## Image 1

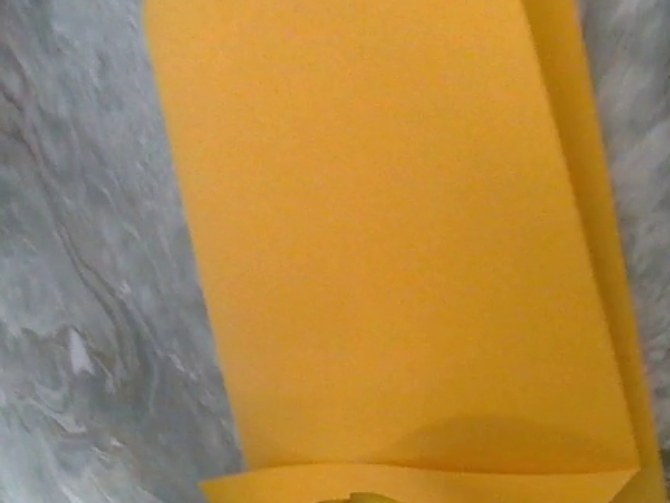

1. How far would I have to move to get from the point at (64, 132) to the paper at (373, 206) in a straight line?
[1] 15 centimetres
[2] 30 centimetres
1
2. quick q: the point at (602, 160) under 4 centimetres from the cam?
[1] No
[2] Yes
1
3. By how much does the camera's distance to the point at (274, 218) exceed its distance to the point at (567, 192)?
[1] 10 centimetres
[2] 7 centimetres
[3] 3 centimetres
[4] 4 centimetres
4
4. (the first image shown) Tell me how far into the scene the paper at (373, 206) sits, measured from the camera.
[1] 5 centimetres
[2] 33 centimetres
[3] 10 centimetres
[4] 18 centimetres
3
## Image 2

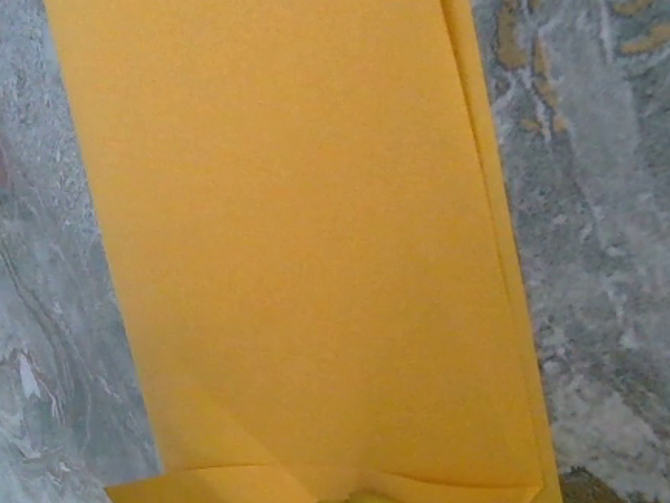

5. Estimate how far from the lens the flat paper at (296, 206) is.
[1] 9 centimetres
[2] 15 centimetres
1
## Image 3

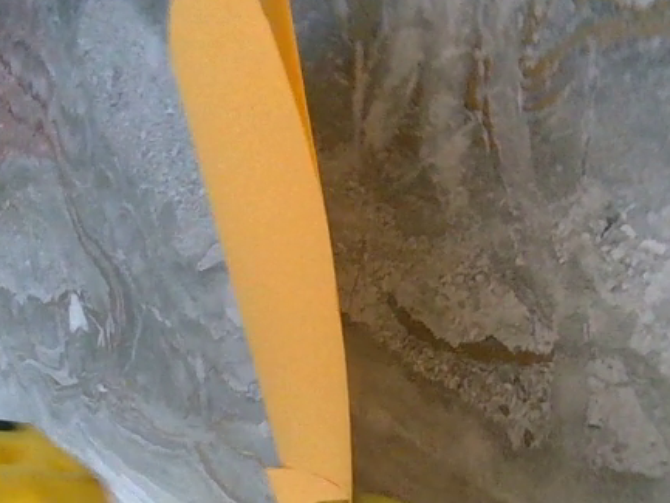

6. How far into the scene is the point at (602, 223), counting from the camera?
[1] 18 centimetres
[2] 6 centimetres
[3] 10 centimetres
3
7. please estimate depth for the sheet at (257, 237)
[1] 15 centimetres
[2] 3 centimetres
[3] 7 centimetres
1
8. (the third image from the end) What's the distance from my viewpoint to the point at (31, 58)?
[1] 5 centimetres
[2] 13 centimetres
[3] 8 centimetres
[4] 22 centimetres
4
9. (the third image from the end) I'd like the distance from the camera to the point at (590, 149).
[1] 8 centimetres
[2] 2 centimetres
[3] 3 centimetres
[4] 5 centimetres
1
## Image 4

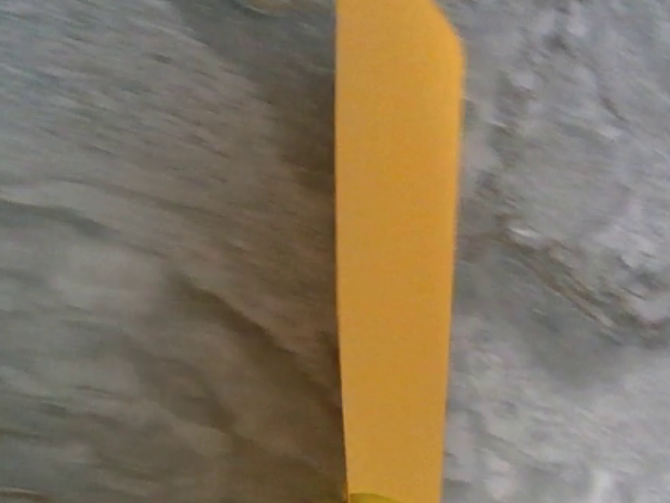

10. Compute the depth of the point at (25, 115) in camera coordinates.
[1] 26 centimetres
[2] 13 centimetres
2
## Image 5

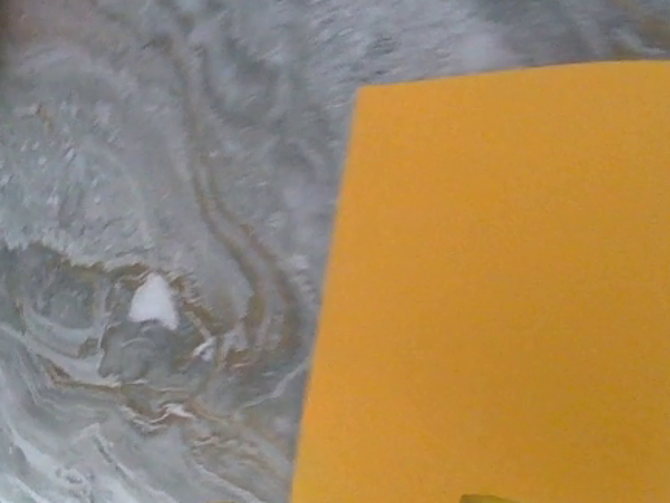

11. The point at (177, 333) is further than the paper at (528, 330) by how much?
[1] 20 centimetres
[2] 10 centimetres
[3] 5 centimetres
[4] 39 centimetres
3
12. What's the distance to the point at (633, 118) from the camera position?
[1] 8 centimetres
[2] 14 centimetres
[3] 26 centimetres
2
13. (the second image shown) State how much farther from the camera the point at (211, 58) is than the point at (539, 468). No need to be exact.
4 centimetres
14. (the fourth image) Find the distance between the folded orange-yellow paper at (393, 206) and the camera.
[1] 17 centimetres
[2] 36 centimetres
1
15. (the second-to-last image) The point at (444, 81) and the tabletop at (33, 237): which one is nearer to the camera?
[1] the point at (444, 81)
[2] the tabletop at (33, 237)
2
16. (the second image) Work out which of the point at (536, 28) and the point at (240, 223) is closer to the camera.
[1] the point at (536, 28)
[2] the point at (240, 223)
1
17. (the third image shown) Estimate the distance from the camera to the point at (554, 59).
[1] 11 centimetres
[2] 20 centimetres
1
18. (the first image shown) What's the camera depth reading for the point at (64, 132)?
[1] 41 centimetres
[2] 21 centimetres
2
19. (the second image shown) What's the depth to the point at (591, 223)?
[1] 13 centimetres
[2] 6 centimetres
2
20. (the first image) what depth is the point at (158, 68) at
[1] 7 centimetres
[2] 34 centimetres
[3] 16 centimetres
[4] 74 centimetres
3
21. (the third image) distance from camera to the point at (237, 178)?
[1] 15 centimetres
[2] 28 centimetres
1
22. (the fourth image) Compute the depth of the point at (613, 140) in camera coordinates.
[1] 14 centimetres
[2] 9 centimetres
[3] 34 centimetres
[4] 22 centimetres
4
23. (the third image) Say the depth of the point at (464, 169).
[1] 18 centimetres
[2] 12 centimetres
2
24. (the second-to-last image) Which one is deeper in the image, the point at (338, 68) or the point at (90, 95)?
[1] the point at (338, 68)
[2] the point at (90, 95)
1
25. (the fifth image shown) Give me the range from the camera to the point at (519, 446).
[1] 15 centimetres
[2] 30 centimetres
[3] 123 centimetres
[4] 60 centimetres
1
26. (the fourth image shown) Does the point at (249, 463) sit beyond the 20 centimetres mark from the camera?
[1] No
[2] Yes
1
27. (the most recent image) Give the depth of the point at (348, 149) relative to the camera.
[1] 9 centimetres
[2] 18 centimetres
2
